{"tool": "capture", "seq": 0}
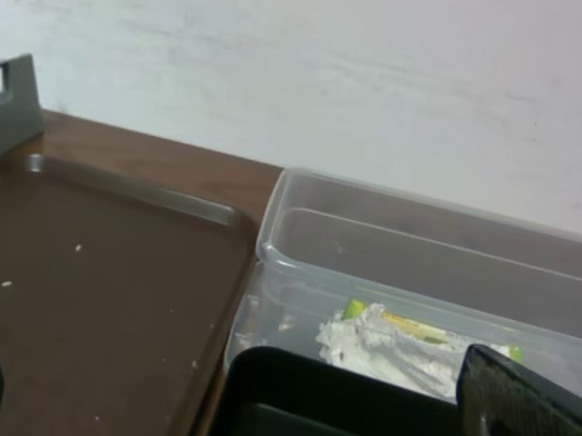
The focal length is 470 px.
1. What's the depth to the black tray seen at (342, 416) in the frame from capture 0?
287 millimetres
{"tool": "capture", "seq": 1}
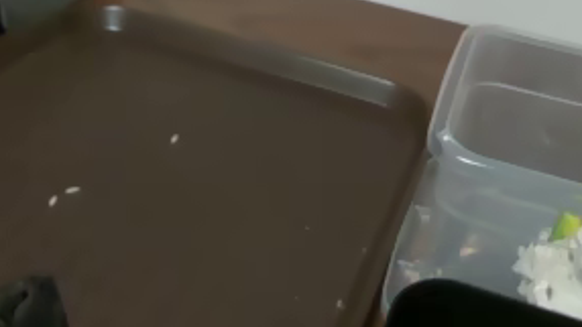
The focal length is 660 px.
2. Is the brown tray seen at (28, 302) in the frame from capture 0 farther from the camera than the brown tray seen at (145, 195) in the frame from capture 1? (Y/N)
N
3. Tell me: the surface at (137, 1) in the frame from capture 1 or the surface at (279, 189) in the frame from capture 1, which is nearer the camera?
the surface at (279, 189) in the frame from capture 1
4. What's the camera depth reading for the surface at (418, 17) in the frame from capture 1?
587 millimetres
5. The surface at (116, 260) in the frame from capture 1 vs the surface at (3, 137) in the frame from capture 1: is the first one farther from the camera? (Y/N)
N
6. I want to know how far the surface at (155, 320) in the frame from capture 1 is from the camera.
302 millimetres
